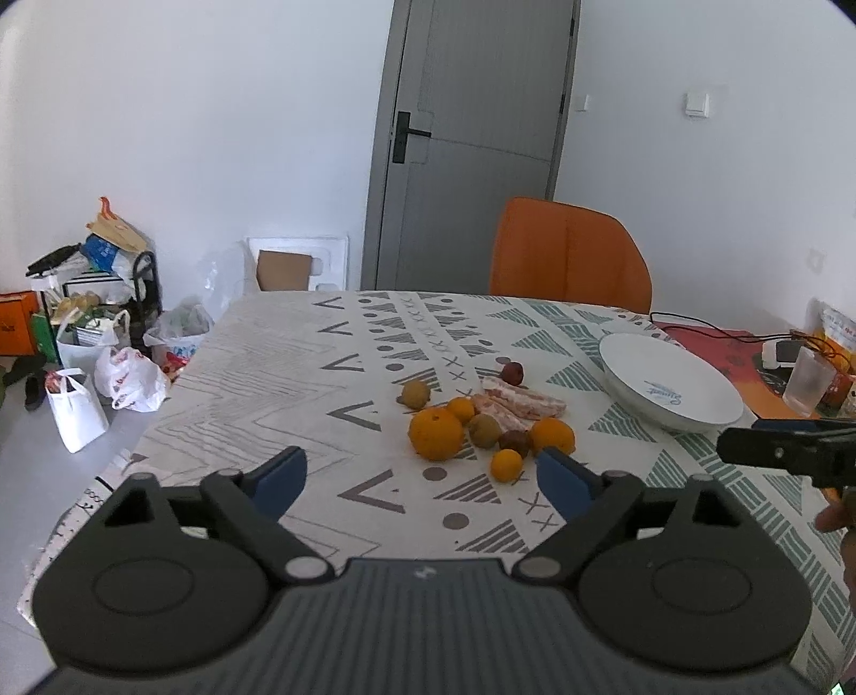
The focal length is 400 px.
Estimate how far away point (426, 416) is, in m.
0.302
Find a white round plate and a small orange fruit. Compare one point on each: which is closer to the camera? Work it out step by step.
White round plate: at (658, 377), depth ≈ 45.9 cm
Small orange fruit: at (435, 433), depth ≈ 29.3 cm
Compare the depths: 29.3 < 45.9
Closer to the camera: small orange fruit
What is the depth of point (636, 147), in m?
1.187
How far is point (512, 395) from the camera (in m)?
0.370
